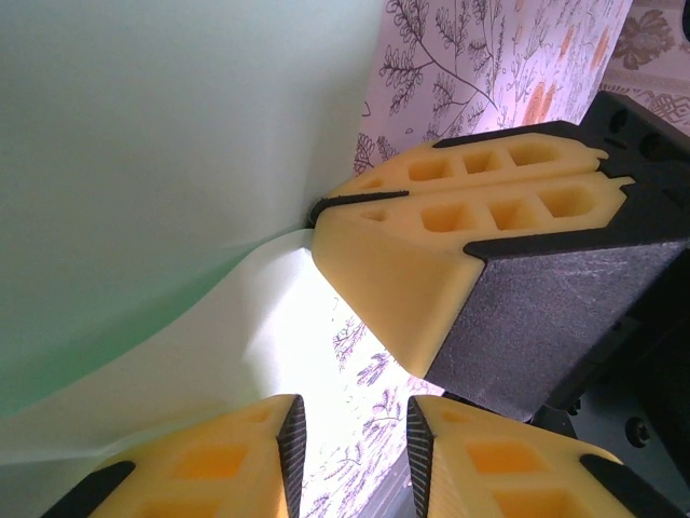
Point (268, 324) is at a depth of 10.3 cm.
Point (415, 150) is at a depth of 11.0 cm.
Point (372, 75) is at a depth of 10.0 cm.
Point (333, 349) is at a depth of 14.3 cm.
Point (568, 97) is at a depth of 35.7 cm.
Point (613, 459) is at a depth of 6.3 cm.
